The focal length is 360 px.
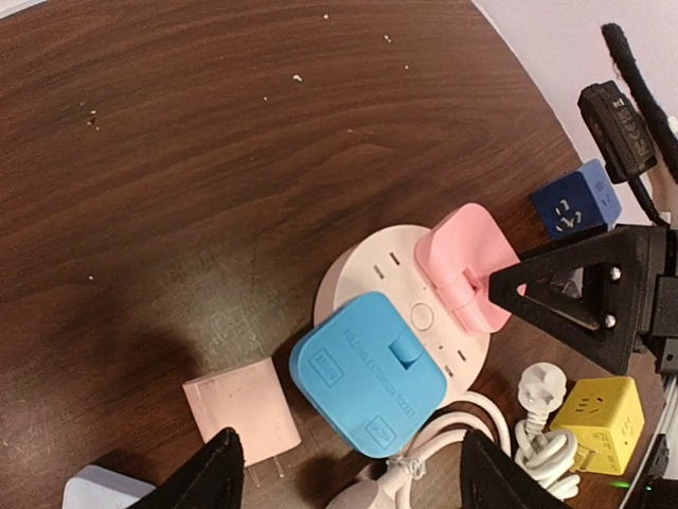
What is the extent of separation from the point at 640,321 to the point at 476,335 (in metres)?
0.09

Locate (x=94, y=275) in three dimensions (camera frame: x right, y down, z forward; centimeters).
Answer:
(-12.6, 0.5, 14.7)

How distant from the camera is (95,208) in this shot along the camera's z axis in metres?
0.15

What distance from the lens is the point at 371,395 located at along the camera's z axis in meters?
0.14

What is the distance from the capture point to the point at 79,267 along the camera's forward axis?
14.4 cm

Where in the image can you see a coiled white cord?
(430, 446)

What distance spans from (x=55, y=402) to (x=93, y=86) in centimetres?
18.3

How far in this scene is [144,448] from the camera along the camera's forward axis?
137 millimetres

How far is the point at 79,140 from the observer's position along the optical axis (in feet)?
0.51

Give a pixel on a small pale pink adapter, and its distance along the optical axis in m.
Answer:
[242, 408], 0.138 m

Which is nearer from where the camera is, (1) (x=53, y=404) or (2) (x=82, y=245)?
(1) (x=53, y=404)

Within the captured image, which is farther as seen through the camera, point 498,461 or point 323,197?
point 323,197

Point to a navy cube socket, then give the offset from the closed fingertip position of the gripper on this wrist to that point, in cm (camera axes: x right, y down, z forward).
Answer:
(575, 202), offset (19.2, -10.6, 16.5)

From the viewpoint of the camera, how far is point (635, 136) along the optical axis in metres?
0.13

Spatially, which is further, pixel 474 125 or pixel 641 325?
pixel 474 125

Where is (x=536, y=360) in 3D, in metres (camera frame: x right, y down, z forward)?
(0.151, 0.076, 0.251)

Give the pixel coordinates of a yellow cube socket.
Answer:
(604, 419)

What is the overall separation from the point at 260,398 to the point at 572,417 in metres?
0.24

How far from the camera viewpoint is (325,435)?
175mm

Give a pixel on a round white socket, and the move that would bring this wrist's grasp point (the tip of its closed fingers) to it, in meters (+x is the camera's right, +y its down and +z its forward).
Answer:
(366, 270), offset (0.008, -0.050, 0.082)

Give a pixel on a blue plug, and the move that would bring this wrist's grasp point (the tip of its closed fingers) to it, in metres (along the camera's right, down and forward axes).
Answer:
[366,371], offset (0.006, -0.008, 0.052)

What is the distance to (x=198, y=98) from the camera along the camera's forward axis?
0.628 feet

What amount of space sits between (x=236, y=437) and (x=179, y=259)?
0.351ft
